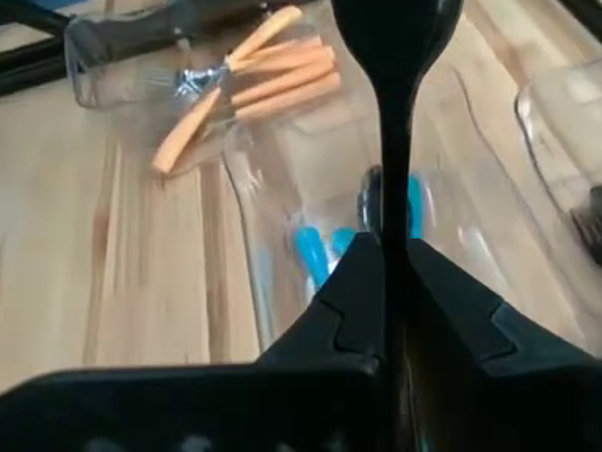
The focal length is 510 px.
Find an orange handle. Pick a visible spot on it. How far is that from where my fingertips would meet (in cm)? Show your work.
Where the fingertips would meet: at (404, 255), depth ≈ 10.9 cm
Orange handle: at (179, 137), depth ≈ 48.8 cm
Forward = object depth − fingertip depth = 48.8 − 10.9 = 37.9 cm
Right of the fingertips ≈ -18.0 cm
Down from the fingertips ≈ -4.8 cm
Distance = √(forward² + right² + down²) = √(37.9² + (-18.0)² + (-4.8)²) = 42.2 cm
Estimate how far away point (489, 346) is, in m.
0.06
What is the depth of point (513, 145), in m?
0.43
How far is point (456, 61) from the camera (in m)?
0.51
